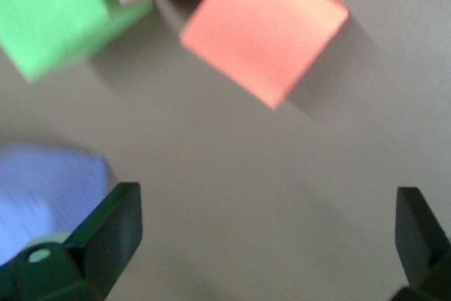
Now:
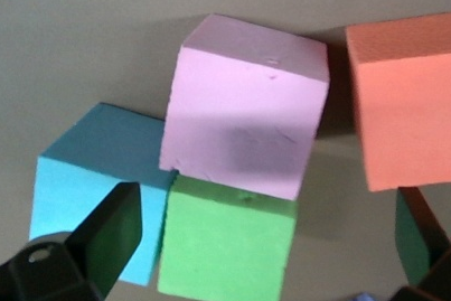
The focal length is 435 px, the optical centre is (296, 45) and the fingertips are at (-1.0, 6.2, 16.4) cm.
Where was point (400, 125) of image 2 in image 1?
[240, 4]
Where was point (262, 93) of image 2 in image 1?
out of view
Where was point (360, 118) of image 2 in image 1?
out of view
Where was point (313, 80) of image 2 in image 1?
out of view
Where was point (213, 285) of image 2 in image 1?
[1, 12]
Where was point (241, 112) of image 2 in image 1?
out of view
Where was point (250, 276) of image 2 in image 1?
[35, 32]
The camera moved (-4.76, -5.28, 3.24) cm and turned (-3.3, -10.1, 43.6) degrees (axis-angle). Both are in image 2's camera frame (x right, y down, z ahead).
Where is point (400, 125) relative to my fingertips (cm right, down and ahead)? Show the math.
Match in image 1: (240, 4)
Lens distortion: small
With the camera's turn undone = (240, 4) rotated by (3.3, 10.1, -43.6) degrees = (288, 4)
Disparity in y = 4 - 125 = -121 px
Pixels from centre = 4 - 45 = -41 px
Depth = (focal length * move down - pixels from centre * move ahead) / disparity = (435 * (-5.28) - (-41) * 3.24) / (-121) = (-2296.8 - (-132.84)) / (-121) = -2163.96 / (-121) = 17.9 cm
Right of the camera = (x - centre x) * depth / focal length = (400 - 296) * 17.9 / 435 = 4.3 cm
Down from the camera = (y - centre y) * depth / focal length = (125 - 45) * 17.9 / 435 = 3.3 cm
From the fingertips = (right, down, depth) - fingertips = (4.3, 3.3, 17.9) - (-1.0, 6.2, 16.4) = (5.3, -2.9, 1.5) cm
Between the fingers? no
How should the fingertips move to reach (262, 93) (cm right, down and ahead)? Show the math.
Match in image 1: out of view, so can't triangulate
Depth by eye: about 18.3 cm
Right of the camera = (x - centre x) * depth / focal length = (262 - 296) * 18.3 / 435 = -1.4 cm
Down from the camera = (y - centre y) * depth / focal length = (93 - 45) * 18.3 / 435 = 2.0 cm
From the fingertips = (right, down, depth) - fingertips = (-1.4, 2.0, 18.3) - (-1.0, 6.2, 16.4) = (-0.4, -4.2, 1.9) cm
Between the fingers? no
